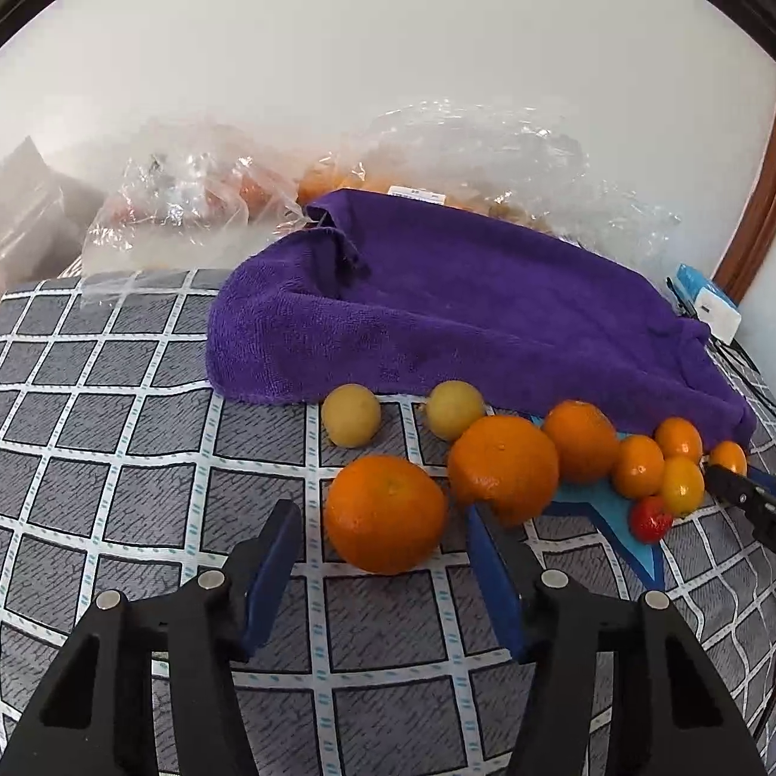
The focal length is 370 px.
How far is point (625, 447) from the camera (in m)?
0.15
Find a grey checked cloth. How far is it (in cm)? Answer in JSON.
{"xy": [88, 462], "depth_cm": 11.8}
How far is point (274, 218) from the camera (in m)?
0.23
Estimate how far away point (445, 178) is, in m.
0.34
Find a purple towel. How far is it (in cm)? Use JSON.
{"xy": [399, 295], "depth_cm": 22.3}
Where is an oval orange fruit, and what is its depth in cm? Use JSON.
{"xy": [582, 432], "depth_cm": 14.1}
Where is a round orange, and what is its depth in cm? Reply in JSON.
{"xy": [386, 513], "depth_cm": 10.3}
